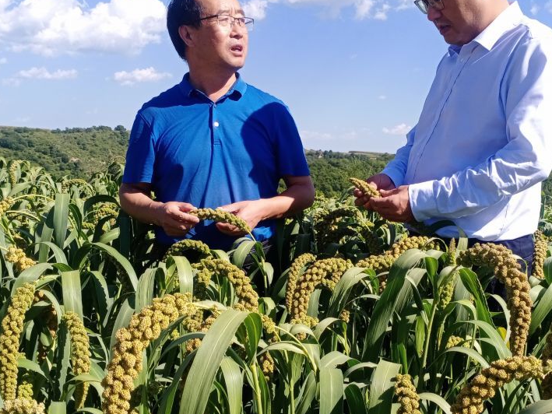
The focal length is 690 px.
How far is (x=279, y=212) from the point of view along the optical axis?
11.0 ft

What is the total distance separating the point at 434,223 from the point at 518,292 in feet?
4.99

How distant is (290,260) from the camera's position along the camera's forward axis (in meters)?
3.61

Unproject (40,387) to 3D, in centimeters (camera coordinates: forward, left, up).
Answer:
(202, 68, -52)

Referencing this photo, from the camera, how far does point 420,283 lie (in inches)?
99.1

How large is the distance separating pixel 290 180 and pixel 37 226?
1339mm

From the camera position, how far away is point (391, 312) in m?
1.94

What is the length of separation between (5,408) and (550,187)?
21.1m

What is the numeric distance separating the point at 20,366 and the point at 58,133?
3399cm

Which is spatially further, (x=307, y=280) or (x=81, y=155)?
(x=81, y=155)

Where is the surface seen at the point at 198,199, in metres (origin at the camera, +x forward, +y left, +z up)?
(3.45, 0.38, 0.03)

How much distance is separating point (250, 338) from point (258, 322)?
38 millimetres

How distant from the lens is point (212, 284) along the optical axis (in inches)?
91.2

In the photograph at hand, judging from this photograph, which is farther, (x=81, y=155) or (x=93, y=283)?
(x=81, y=155)

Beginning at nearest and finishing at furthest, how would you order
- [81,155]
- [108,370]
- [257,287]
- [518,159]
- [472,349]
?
[108,370] < [472,349] < [518,159] < [257,287] < [81,155]

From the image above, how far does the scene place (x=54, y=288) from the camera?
273cm

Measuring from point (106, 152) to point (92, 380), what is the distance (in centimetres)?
2693

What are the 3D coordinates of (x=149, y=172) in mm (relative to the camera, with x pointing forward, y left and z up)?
(3472, 620, 168)

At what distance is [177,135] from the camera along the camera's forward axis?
3.45m

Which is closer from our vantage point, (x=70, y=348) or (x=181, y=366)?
(x=181, y=366)

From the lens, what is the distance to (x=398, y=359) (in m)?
1.96

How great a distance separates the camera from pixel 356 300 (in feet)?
8.69

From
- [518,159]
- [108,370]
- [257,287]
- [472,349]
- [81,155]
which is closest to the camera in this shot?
[108,370]
